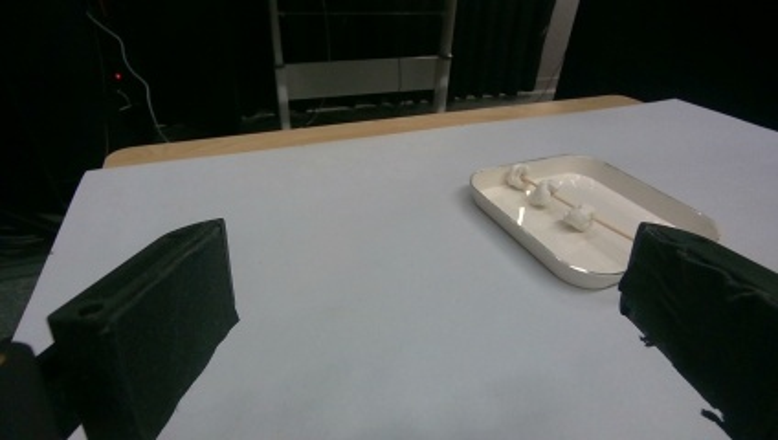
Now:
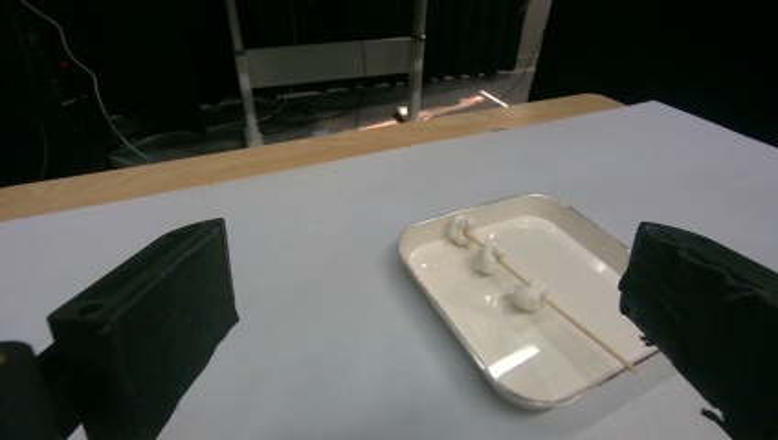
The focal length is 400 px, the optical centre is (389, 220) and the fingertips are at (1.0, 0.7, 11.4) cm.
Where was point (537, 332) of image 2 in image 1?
[588, 244]
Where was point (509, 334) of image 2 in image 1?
[565, 244]
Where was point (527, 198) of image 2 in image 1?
[572, 157]
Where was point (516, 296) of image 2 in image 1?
[570, 215]
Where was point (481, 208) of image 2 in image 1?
[534, 163]
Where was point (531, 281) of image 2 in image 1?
[581, 205]
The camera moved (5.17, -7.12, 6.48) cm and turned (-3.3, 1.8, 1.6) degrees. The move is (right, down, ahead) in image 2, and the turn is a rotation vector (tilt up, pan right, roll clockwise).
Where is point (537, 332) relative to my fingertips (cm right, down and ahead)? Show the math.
Same point in image 1: (588, 244)
Lens distortion: small
With the camera's turn undone = (588, 244) rotated by (3.3, -1.8, -1.6) degrees = (573, 215)
Shift in y = 215 - 332 = -117 px
Pixels from centre = 215 - 220 = -5 px
Depth = (focal length * move down - pixels from centre * move ahead) / shift = (400 * (-7.12) - (-5) * 6.48) / (-117) = (-2848 - (-32.4)) / (-117) = -2815.6 / (-117) = 24.1 cm
Right of the camera = (x - centre x) * depth / focal length = (537 - 389) * 24.1 / 400 = 8.9 cm
Down from the camera = (y - centre y) * depth / focal length = (332 - 220) * 24.1 / 400 = 6.7 cm
From the fingertips = (right, down, depth) - fingertips = (8.9, 6.7, 24.1) - (1.0, 0.7, 11.4) = (7.9, 6.0, 12.7) cm
Would the fingertips close on that exact spot? no
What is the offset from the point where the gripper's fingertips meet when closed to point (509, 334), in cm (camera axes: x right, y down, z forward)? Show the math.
Same point in image 1: (565, 244)
Lens distortion: small
With the camera's turn undone = (565, 244) rotated by (3.3, -1.8, -1.6) degrees = (550, 216)
Shift in y = 216 - 334 = -118 px
Pixels from centre = 216 - 220 = -4 px
Depth = (focal length * move down - pixels from centre * move ahead) / shift = (400 * (-7.12) - (-4) * 6.48) / (-118) = (-2848 - (-25.92)) / (-118) = -2822.08 / (-118) = 23.9 cm
Right of the camera = (x - centre x) * depth / focal length = (509 - 389) * 23.9 / 400 = 7.2 cm
Down from the camera = (y - centre y) * depth / focal length = (334 - 220) * 23.9 / 400 = 6.8 cm
From the fingertips = (right, down, depth) - fingertips = (7.2, 6.8, 23.9) - (1.0, 0.7, 11.4) = (6.2, 6.1, 12.5) cm
Would the fingertips close on that exact spot? no
